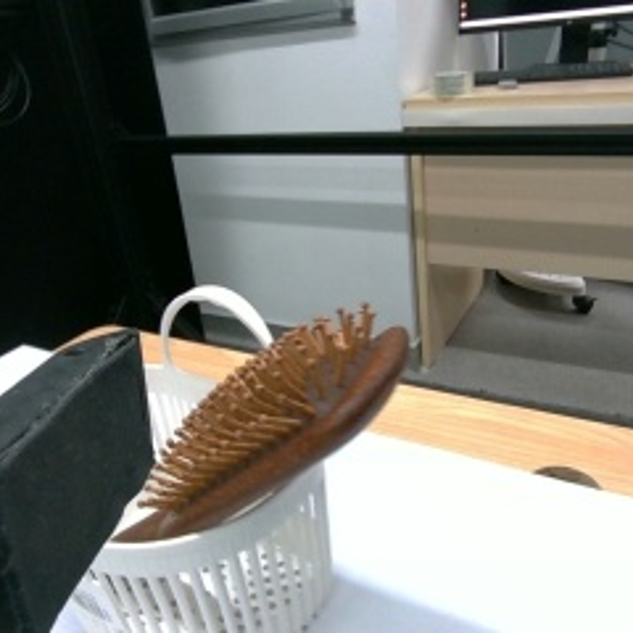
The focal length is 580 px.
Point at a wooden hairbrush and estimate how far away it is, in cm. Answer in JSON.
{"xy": [296, 402], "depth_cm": 19.4}
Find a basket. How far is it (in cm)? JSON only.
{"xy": [238, 576], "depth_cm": 23.7}
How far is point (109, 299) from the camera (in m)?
1.624
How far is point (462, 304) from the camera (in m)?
1.853
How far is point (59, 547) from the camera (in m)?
0.070
